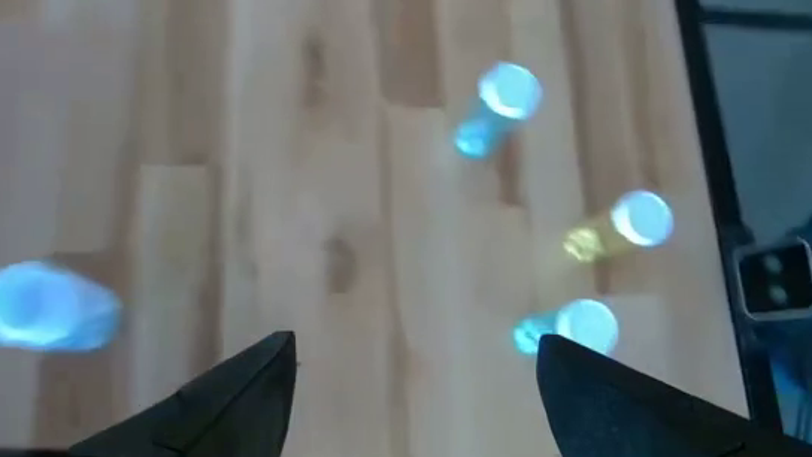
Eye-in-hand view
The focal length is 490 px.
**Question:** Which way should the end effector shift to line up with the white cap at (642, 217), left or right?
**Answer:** Right.

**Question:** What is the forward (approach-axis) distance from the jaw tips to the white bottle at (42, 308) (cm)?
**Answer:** Approx. 7.5 centimeters.

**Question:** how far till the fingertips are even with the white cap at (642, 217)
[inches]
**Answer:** Approx. 5.6 inches.

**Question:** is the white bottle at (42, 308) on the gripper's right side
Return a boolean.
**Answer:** False

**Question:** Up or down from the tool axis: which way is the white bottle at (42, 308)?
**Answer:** Down.

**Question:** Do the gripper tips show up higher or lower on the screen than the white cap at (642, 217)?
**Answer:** Lower.

